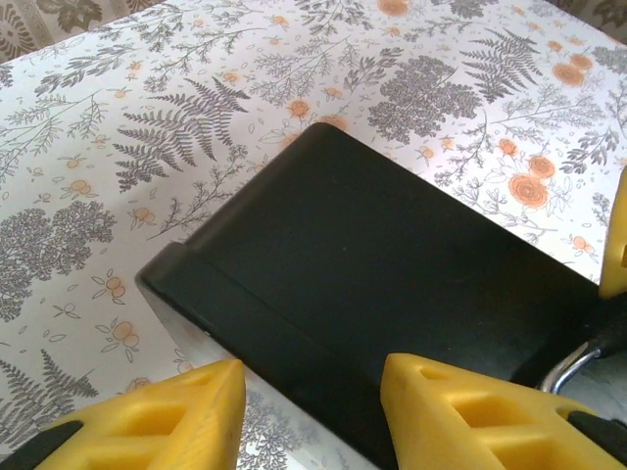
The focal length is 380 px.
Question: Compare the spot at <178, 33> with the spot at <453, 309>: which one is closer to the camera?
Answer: the spot at <453, 309>

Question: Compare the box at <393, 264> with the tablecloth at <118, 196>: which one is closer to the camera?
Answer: the box

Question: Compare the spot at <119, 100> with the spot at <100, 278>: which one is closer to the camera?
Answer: the spot at <100, 278>

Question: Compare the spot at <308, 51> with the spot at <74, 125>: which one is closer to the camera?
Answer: the spot at <74, 125>

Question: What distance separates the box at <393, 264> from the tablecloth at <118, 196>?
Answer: 27.5 cm

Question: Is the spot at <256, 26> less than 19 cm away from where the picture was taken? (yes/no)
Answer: no

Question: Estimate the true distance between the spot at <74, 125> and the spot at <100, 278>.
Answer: 15.8 cm

